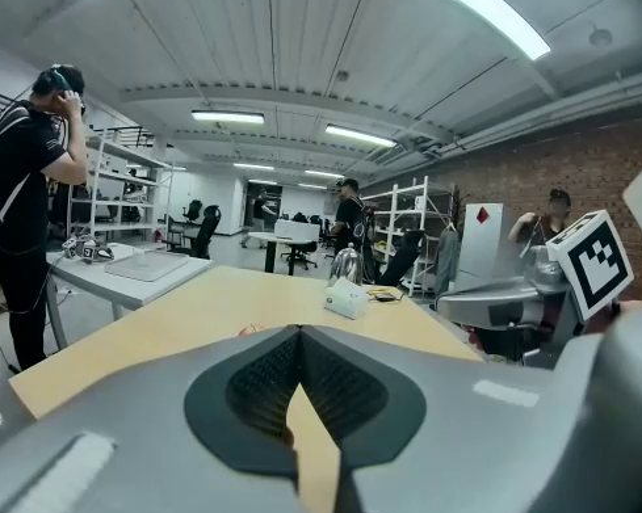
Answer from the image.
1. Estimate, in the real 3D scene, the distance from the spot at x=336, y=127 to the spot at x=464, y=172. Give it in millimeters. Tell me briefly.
The real-world distance between the spot at x=336, y=127 and the spot at x=464, y=172 is approximately 2256 mm.
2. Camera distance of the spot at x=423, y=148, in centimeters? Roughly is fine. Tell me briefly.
The range from the camera to the spot at x=423, y=148 is 318 cm.
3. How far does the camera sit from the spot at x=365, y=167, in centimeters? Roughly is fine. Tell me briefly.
The range from the camera to the spot at x=365, y=167 is 483 cm.
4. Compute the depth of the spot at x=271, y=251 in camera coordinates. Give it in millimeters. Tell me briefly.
The spot at x=271, y=251 appears at a camera distance of 2752 mm.
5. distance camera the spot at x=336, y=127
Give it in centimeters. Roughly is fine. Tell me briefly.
The spot at x=336, y=127 appears at a camera distance of 263 cm.
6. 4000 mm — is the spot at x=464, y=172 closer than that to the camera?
Yep.
